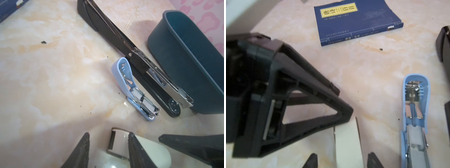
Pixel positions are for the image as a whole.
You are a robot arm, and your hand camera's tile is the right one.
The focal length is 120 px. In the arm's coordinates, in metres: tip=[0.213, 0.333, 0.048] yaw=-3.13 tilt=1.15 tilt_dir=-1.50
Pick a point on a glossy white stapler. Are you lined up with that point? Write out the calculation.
Glossy white stapler: pixel (349, 150)
Where the gripper would land if lowered straight down: (341, 161)
Error right in the image ≈ 0.007 m
Error up in the image ≈ 0.008 m
Image right, in the arm's axes = (cos(yaw), sin(yaw)) = (cos(-3.13), sin(-3.13)) = (-1.000, -0.012)
Image up, in the arm's axes = (-sin(yaw), cos(yaw)) = (0.012, -1.000)
Move = error right × image right + error up × image up = 0.007 × (-1.000, -0.012) + 0.008 × (0.012, -1.000) = (-0.007, -0.008) m
New position = tip + move = (0.213, 0.333) + (-0.007, -0.008) = (0.206, 0.325) m
Length of the move = √((-0.007)² + (-0.008)²) = 0.011 m
Lined up (within 0.02 m)? 0.011 < 0.02, so yes
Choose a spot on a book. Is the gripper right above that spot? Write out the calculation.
Book: pixel (356, 17)
Where the gripper would land if lowered straight down: (341, 161)
Error right in the image ≈ 0.039 m
Error up in the image ≈ 0.294 m
Image right, in the arm's axes = (cos(yaw), sin(yaw)) = (cos(-3.13), sin(-3.13)) = (-1.000, -0.012)
Image up, in the arm's axes = (-sin(yaw), cos(yaw)) = (0.012, -1.000)
Move = error right × image right + error up × image up = 0.039 × (-1.000, -0.012) + 0.294 × (0.012, -1.000) = (-0.035, -0.294) m
New position = tip + move = (0.213, 0.333) + (-0.035, -0.294) = (0.178, 0.039) m
Length of the move = √((-0.035)² + (-0.294)²) = 0.296 m
Lined up (within 0.02 m)? 0.296 ≥ 0.02, so no
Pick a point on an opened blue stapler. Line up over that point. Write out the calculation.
Opened blue stapler: pixel (416, 131)
Where the gripper would land if lowered straight down: (341, 161)
Error right in the image ≈ 0.077 m
Error up in the image ≈ 0.028 m
Image right, in the arm's axes = (cos(yaw), sin(yaw)) = (cos(-3.13), sin(-3.13)) = (-1.000, -0.012)
Image up, in the arm's axes = (-sin(yaw), cos(yaw)) = (0.012, -1.000)
Move = error right × image right + error up × image up = 0.077 × (-1.000, -0.012) + 0.028 × (0.012, -1.000) = (-0.077, -0.029) m
New position = tip + move = (0.213, 0.333) + (-0.077, -0.029) = (0.136, 0.304) m
Length of the move = √((-0.077)² + (-0.029)²) = 0.082 m
Lined up to begin with (within 0.02 m)? 0.082 ≥ 0.02, so no
